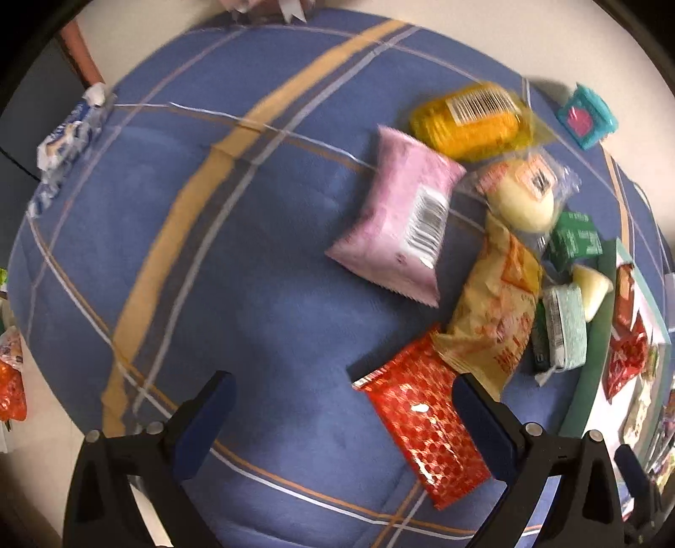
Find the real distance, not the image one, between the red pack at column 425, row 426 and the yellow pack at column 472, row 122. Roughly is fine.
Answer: roughly 195 millimeters
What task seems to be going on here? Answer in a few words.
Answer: Picking up or sorting packaged snacks.
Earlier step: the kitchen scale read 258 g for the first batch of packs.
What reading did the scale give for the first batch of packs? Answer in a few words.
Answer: 258 g
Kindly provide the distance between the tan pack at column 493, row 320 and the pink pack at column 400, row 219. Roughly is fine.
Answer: roughly 71 millimeters
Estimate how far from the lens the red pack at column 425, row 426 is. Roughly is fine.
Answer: roughly 135 millimeters
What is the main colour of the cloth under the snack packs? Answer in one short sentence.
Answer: The cloth is mainly blue.
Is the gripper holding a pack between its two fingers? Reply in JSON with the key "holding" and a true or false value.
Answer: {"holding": false}
